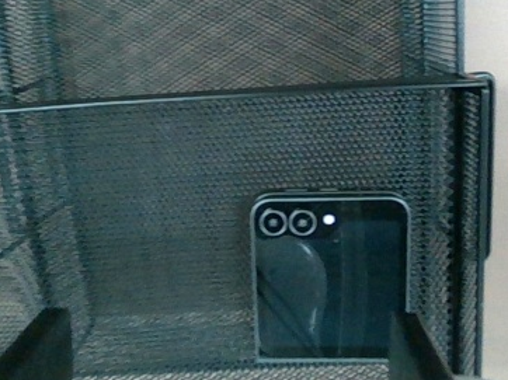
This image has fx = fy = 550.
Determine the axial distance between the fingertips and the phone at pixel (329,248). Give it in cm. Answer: 8 cm more.
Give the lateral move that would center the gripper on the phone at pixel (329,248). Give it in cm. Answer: I'd say 4 cm right.
